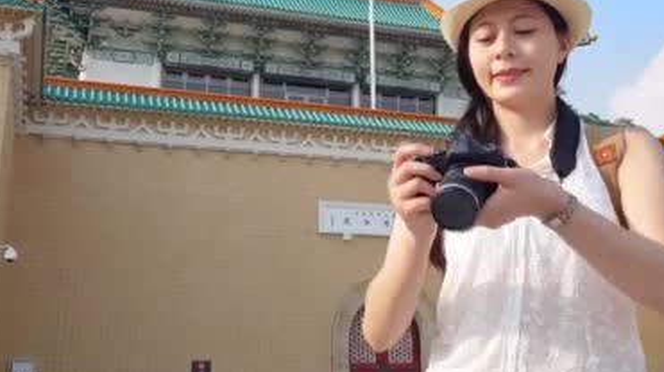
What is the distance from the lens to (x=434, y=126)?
13.4 metres

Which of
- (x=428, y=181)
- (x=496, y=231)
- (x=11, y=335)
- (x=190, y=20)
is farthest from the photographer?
(x=190, y=20)

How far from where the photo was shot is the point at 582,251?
104 centimetres

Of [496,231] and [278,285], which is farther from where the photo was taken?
[278,285]

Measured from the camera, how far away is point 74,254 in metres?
11.1

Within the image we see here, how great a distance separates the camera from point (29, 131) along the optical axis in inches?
439

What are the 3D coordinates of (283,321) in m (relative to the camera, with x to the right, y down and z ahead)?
(-0.70, 1.96, 11.69)

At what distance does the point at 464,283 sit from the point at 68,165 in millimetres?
10815

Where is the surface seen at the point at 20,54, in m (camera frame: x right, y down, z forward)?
(-3.61, -1.53, 9.27)

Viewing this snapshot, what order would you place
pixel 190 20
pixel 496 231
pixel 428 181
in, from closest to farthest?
pixel 428 181, pixel 496 231, pixel 190 20

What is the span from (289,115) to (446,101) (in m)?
6.00

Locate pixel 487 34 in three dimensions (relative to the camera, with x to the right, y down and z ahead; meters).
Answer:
(0.26, -0.25, 1.29)

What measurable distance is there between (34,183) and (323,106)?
4.47 meters

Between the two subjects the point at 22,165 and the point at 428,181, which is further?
the point at 22,165

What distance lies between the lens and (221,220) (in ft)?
38.6

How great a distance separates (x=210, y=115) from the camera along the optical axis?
1187 cm

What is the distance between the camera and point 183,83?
16.2m

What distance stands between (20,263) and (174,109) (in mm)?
2984

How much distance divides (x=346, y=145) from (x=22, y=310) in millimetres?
5197

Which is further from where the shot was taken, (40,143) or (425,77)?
(425,77)

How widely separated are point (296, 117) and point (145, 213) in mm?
2739

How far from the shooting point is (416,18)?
61.8ft

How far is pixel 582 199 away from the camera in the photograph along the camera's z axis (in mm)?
1194
